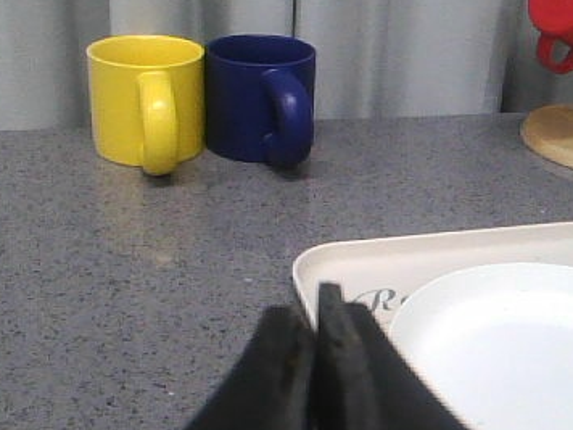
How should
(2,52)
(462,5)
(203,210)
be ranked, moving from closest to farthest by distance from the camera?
1. (203,210)
2. (2,52)
3. (462,5)

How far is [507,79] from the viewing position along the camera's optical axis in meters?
0.73

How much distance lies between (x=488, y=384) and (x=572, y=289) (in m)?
0.09

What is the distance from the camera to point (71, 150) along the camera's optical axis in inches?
24.59

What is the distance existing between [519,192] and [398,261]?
0.495ft

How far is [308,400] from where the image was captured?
0.330 ft

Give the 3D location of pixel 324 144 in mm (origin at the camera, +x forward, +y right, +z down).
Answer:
(653, 32, -59)

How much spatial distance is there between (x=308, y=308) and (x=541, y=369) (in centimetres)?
12.2

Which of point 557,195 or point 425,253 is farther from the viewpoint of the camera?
point 557,195

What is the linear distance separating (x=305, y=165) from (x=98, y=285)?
0.709ft

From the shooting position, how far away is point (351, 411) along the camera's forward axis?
0.286ft

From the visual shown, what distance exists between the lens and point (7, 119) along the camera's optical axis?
25.85 inches

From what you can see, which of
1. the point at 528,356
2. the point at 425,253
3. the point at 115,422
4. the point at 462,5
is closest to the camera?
the point at 115,422

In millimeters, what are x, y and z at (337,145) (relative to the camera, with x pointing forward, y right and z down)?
(654, 42, -58)

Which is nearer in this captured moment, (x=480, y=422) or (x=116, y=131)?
(x=480, y=422)

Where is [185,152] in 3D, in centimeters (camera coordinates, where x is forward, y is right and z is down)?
(60.8, -7.7, -4.8)

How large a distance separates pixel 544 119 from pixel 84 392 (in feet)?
1.58

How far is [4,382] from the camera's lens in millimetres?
380

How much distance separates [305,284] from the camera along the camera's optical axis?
0.46 metres

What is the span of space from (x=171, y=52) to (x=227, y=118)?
7.7 cm

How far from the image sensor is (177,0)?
0.65m

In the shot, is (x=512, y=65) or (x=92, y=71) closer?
(x=92, y=71)

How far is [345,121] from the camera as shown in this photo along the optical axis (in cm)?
70.5
